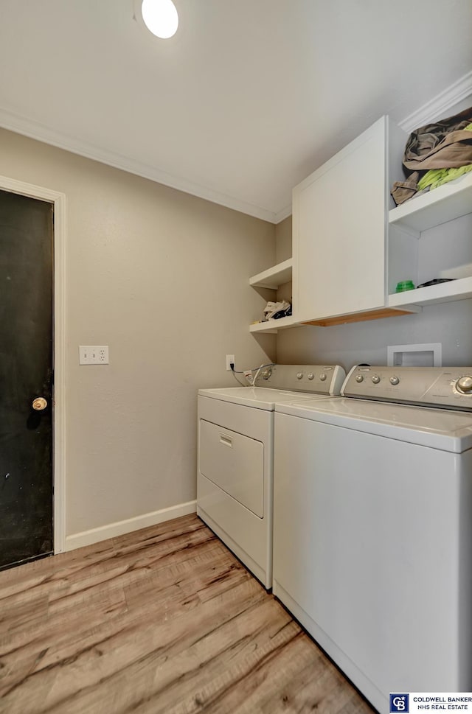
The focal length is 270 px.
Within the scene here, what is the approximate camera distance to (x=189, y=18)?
1.01 m

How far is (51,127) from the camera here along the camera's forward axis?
1.49 m

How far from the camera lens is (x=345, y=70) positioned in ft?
3.96

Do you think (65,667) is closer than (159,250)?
Yes

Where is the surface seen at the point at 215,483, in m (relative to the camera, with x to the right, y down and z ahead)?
(-0.12, 0.78, 1.68)

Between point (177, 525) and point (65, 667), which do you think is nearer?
point (65, 667)

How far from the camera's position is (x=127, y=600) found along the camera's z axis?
4.09 feet

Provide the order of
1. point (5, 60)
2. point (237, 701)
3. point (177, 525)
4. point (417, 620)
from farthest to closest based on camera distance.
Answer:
1. point (177, 525)
2. point (5, 60)
3. point (237, 701)
4. point (417, 620)

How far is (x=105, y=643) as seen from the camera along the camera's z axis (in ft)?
3.45

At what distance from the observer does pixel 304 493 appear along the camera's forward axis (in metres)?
1.08

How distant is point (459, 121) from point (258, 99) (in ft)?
2.95

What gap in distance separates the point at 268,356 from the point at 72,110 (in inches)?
76.4

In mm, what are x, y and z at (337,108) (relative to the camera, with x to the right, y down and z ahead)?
(511, -1252, 1378)

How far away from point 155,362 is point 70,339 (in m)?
0.51

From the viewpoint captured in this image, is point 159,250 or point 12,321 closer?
point 12,321

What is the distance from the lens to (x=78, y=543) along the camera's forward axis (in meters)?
1.59

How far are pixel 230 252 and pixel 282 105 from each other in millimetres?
947

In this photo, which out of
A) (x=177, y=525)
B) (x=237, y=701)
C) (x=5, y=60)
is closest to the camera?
(x=237, y=701)

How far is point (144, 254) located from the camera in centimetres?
181

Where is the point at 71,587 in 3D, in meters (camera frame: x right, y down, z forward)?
(-0.79, 1.11, 1.32)

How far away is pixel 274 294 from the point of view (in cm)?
243

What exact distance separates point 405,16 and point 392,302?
105 cm

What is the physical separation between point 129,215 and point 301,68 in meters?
1.18
